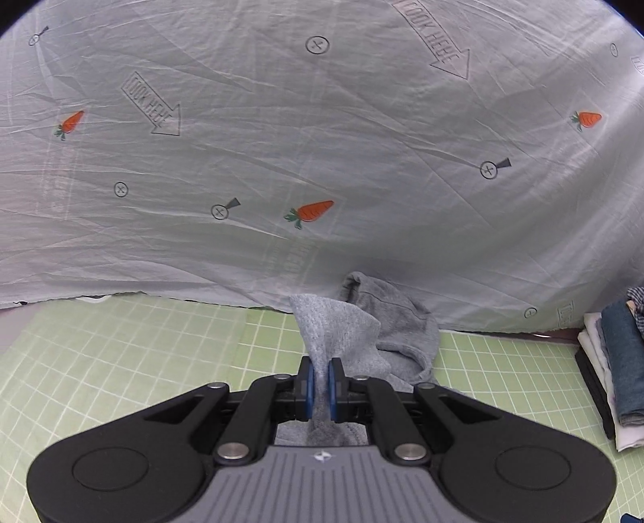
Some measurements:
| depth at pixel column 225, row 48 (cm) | 28.4 |
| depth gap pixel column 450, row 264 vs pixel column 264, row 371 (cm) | 7.6 |
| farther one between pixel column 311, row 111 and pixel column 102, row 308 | pixel column 102, row 308 |
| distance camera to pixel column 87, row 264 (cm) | 43.2 |
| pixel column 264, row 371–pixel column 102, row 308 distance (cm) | 32.2 |
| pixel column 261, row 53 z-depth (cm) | 29.0 |
